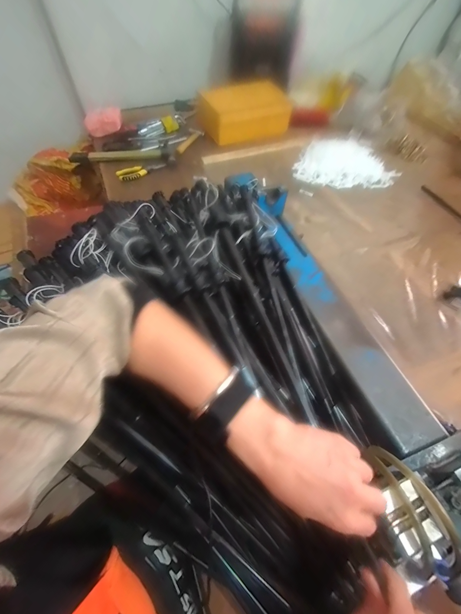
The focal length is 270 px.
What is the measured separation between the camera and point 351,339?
1.437 ft

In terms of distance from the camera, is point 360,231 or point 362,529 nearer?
point 362,529

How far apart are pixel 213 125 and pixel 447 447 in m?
0.973

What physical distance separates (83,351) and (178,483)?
0.234 m

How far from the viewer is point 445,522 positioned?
0.793ft

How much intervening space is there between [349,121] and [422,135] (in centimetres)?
25.5

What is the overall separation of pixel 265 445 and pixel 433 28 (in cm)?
195.6

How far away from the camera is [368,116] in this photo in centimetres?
97.2

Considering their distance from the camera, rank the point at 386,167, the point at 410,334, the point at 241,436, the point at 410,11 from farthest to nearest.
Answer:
1. the point at 410,11
2. the point at 386,167
3. the point at 410,334
4. the point at 241,436

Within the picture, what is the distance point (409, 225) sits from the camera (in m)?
0.708

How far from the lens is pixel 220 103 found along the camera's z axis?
0.824 m

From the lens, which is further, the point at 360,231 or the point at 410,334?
the point at 360,231

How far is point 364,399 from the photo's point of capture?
0.387 metres

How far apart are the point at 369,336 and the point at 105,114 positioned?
104.3cm

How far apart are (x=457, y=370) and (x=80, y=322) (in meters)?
0.630

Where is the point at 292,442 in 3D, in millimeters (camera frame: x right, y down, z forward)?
(55, 120, 235)

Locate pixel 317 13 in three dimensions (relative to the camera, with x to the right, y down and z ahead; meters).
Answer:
(0.408, -1.373, 1.242)

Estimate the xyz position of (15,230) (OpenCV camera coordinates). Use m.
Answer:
(-0.948, -0.339, 1.172)

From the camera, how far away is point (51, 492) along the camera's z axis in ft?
1.652

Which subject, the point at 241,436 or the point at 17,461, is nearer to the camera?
the point at 17,461

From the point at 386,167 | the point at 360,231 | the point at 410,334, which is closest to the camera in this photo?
the point at 410,334

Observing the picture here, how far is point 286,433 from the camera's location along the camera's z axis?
238mm

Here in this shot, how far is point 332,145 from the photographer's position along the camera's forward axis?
89.6 cm
